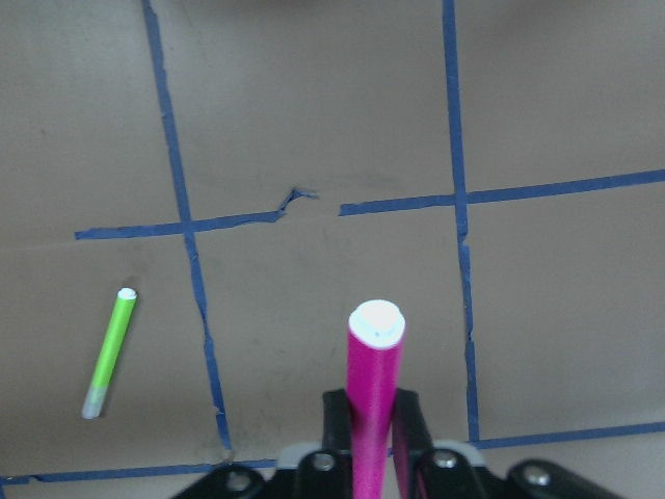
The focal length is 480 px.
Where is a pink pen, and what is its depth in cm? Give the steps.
Position in the image: (377, 322)
Endpoints: (349, 398), (393, 400)
Span in pixels = √((393 - 349)² + (400 - 398)²) = 44 px
True span ≈ 1.3 cm
Depth = focal length · true span / span in pixels = 480 · 1.3 / 44 = 14.2 cm
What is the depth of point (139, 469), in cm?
47.2
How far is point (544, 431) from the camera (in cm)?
45.6
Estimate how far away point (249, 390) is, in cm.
45.4
